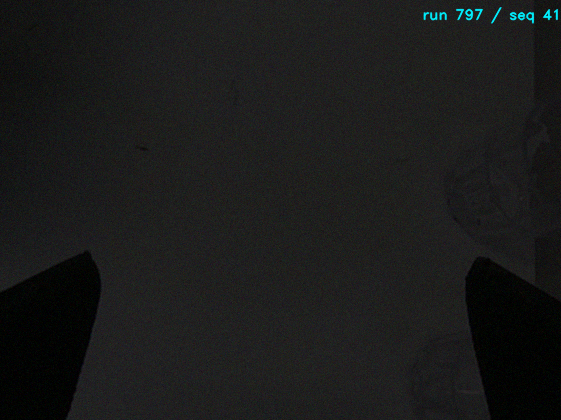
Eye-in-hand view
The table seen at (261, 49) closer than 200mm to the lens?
no
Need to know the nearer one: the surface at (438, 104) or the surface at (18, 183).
The surface at (18, 183).
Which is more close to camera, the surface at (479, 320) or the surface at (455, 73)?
the surface at (479, 320)
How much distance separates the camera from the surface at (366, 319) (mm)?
About 381mm from the camera.
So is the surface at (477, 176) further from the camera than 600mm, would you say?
no
